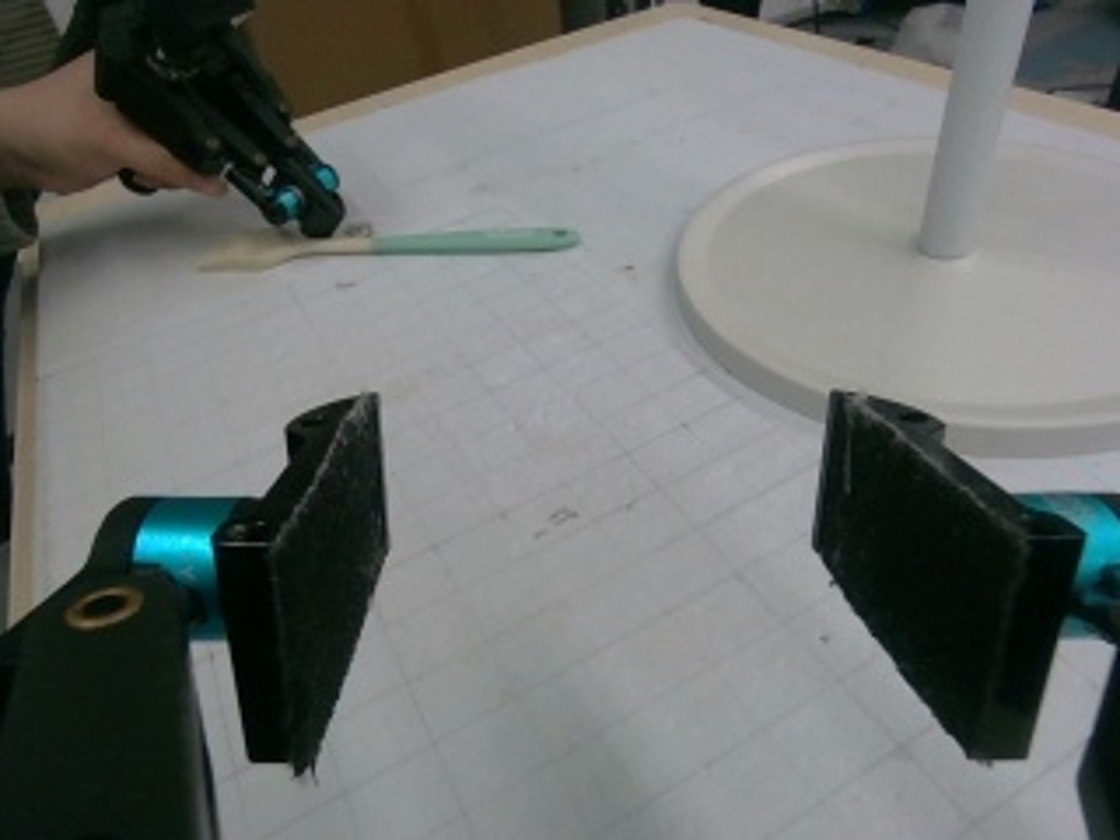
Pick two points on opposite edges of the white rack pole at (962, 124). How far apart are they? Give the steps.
Physical span ≈ 2.0 cm
Opposite edges: (942, 120), (1000, 134)
Span in pixels = √((1000 − 942)² + (134 − 120)²) = 60 px
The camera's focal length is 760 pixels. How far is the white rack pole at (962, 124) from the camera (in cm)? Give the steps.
Distance from the camera = focal length × physical span / span in pixels = 760 × 2.0 / 60 = 25.3 cm
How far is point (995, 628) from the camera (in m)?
0.070
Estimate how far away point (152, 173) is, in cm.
38.4
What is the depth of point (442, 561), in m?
0.235
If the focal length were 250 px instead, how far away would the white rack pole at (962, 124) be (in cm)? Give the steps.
Distance from the camera = focal length × physical span / span in pixels = 250 × 2.0 / 60 = 8.3 cm
